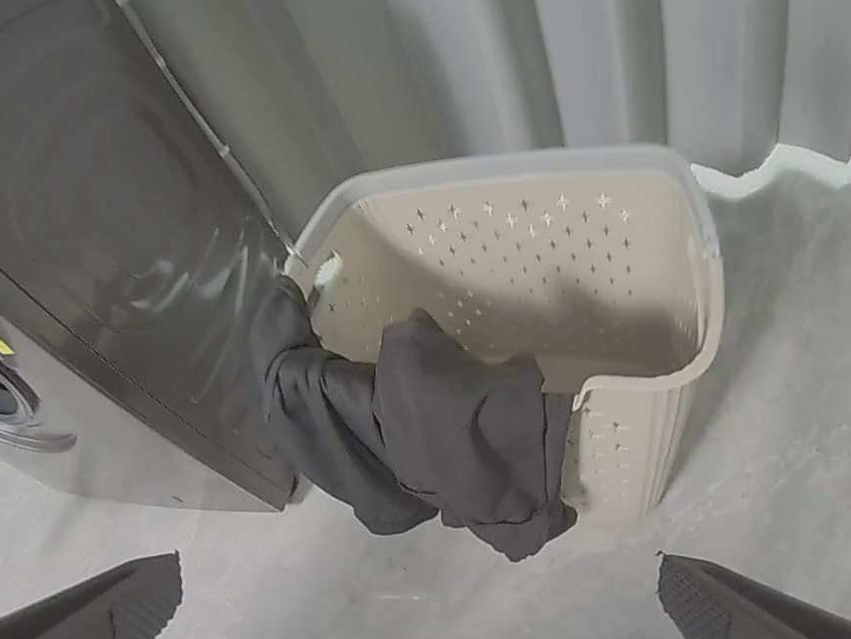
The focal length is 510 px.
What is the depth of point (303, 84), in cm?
76.7
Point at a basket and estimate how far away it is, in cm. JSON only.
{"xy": [576, 258], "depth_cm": 56.5}
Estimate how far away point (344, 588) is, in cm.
62.8
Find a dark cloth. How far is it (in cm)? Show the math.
Location: (411, 438)
Endpoints: (262, 389), (563, 462)
Apparent span = √((563 − 262)² + (462 − 389)²) = 310 px
Physical span ≈ 25.0 cm
Distance = focal length × physical span ÷ apparent span = 510 × 25.0 ÷ 310 = 41.1 cm
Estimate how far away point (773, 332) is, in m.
0.627
